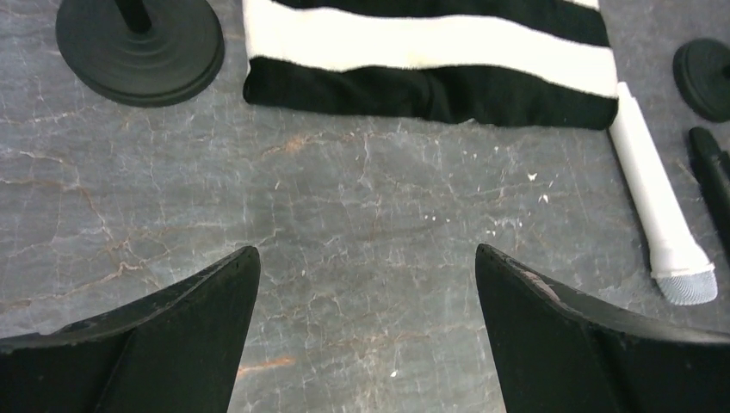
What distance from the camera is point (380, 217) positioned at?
0.314m

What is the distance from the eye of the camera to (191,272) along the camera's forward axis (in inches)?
10.45

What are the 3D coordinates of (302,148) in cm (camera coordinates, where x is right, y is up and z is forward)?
(-5.6, 4.9, 30.7)

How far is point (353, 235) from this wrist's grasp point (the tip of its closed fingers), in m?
0.155

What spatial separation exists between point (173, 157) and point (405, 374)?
0.804 feet

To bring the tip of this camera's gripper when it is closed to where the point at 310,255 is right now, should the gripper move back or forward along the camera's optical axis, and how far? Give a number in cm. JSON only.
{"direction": "forward", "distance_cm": 14.2}

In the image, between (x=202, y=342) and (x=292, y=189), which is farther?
(x=292, y=189)

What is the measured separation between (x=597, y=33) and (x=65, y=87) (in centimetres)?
49.1

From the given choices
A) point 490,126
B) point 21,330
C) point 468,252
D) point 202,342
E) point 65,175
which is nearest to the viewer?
point 202,342

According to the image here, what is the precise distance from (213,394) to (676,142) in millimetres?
538

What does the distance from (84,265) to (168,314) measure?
22.2cm

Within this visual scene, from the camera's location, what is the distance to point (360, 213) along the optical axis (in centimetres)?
30.9

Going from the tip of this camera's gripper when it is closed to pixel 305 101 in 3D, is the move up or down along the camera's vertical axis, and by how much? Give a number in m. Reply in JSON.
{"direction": "up", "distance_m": 0.104}

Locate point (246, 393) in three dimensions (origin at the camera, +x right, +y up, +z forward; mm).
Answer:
(-87, -131, 259)

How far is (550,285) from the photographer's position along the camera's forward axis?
0.101m

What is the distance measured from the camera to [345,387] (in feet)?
0.913

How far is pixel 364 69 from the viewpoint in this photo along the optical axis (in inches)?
12.20

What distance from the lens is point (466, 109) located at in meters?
0.335

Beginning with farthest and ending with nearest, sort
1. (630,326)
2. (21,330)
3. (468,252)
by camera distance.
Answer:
(468,252)
(21,330)
(630,326)

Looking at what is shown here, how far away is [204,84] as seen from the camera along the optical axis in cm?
29.0

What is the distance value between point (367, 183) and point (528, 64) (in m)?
0.188

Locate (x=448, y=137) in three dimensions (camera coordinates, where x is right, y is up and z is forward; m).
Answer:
(0.073, 0.066, 0.348)

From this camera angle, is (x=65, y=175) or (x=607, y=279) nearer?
(x=65, y=175)

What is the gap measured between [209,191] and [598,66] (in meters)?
0.395

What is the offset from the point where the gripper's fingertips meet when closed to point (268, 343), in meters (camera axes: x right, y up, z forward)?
(-0.073, -0.080, 0.121)

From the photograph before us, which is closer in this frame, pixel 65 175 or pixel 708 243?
pixel 65 175

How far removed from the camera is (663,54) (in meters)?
0.461
